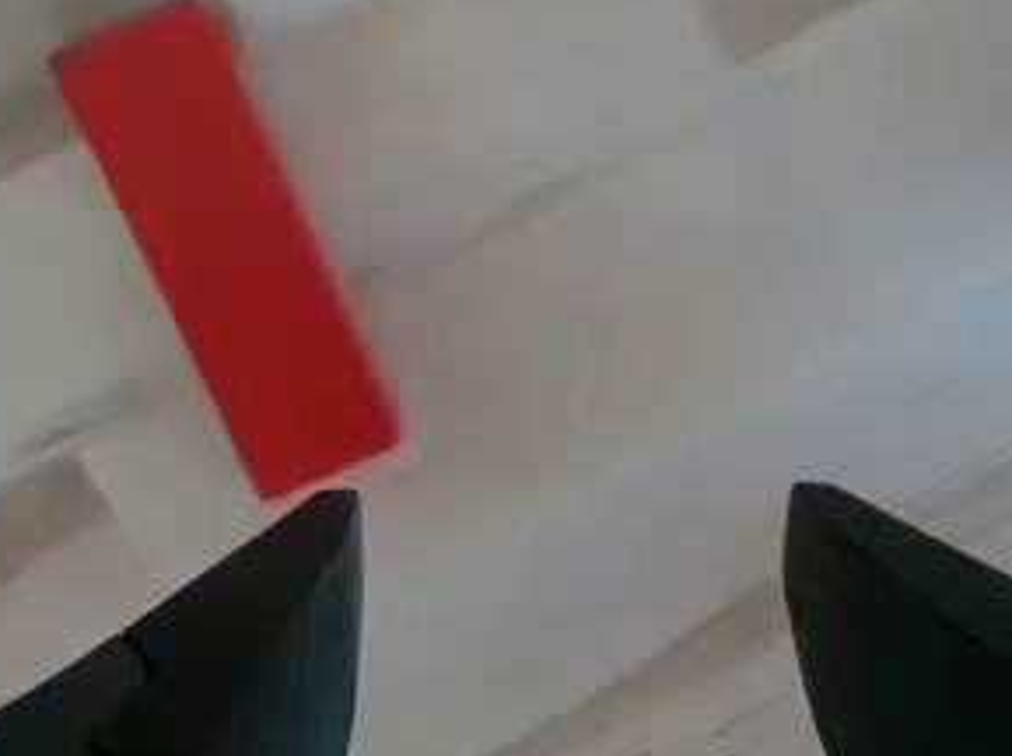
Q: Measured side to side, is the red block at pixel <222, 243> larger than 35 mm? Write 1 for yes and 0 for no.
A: 0
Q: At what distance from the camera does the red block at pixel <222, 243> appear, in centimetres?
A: 17.3 cm.
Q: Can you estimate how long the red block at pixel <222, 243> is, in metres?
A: 0.075 m.
